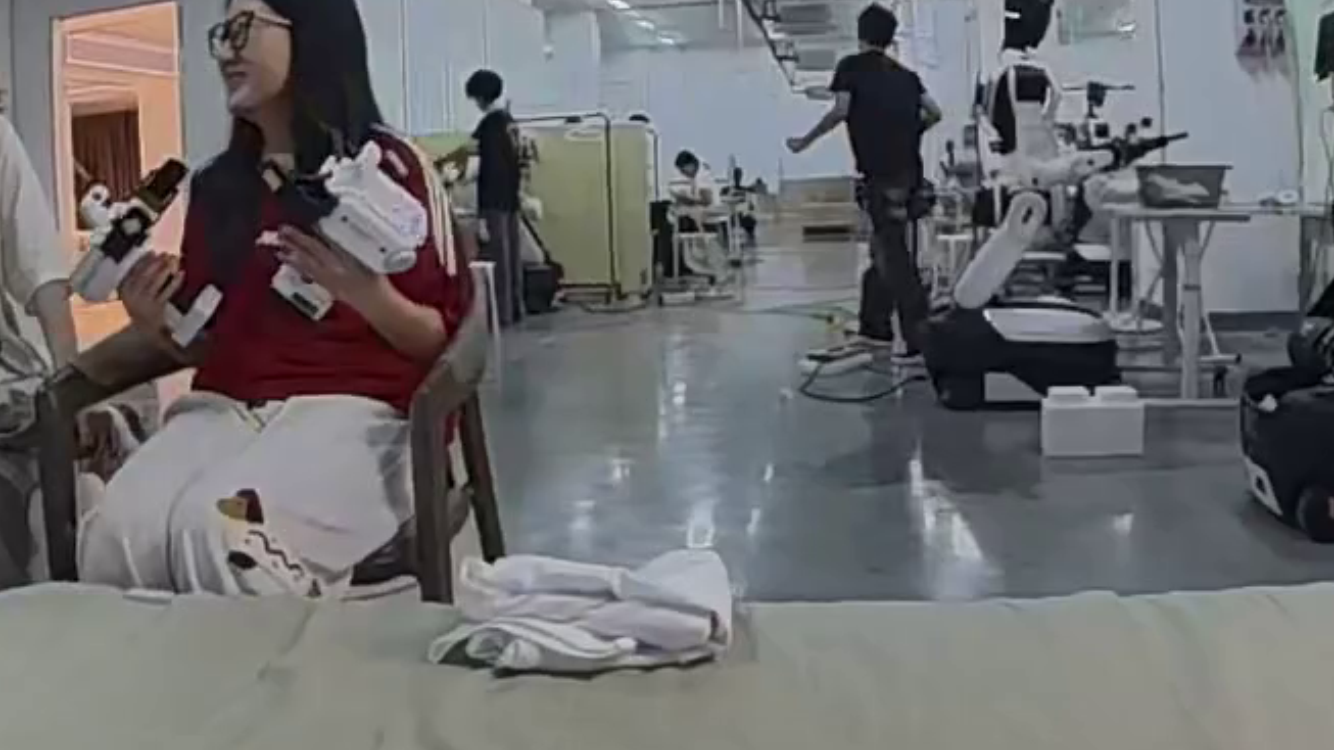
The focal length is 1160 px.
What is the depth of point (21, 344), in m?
1.725
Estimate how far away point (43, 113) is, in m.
7.067
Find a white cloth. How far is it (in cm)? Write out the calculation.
Position in the image: (532, 612)
Edges: (459, 616), (734, 606)
Apparent size = sqrt((734 - 459)^2 + (616 - 606)^2) = 275 px
True size ≈ 22.1 cm
Depth = focal length * true size / apparent size = 1160 * 22.1 / 275 = 93.2 cm
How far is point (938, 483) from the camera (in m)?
3.248
